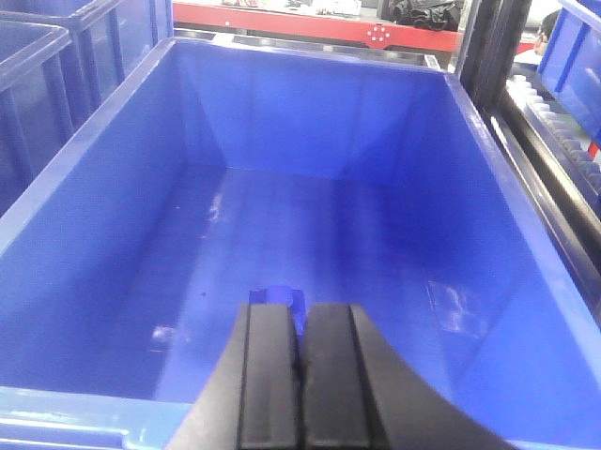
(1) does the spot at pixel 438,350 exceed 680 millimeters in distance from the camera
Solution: Nope.
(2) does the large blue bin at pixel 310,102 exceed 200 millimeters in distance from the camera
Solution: Yep.
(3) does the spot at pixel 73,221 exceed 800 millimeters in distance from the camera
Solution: Nope.
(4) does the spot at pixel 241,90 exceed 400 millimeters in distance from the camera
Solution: Yep.
